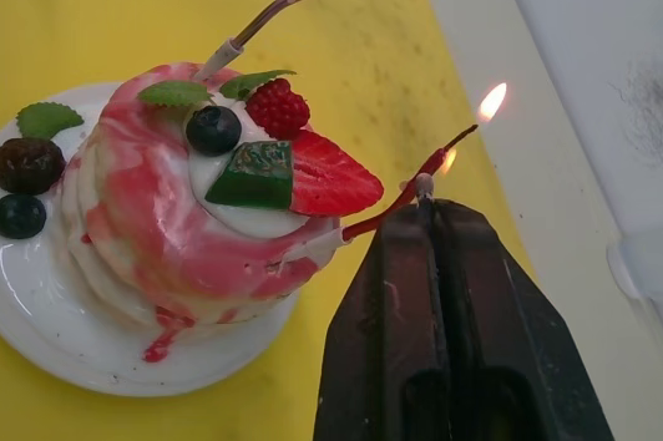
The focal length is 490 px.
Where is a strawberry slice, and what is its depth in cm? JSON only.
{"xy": [332, 184], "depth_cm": 13.9}
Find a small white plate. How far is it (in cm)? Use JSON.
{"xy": [39, 309], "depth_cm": 14.7}
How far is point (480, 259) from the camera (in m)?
0.074
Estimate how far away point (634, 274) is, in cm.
53.7
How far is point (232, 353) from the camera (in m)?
0.180
